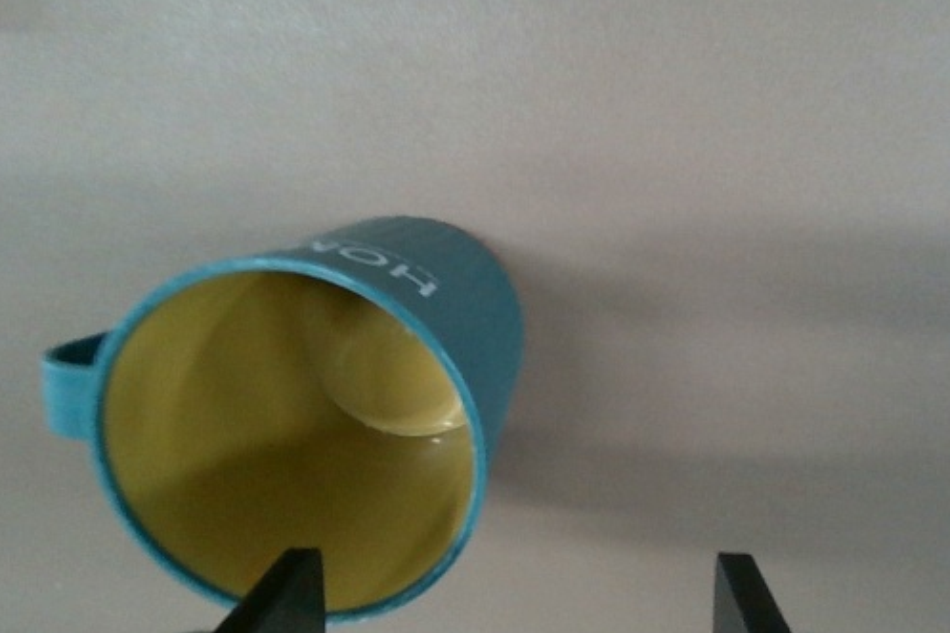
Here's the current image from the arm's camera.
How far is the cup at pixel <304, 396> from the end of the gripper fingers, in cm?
10.5
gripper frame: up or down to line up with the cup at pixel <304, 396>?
up
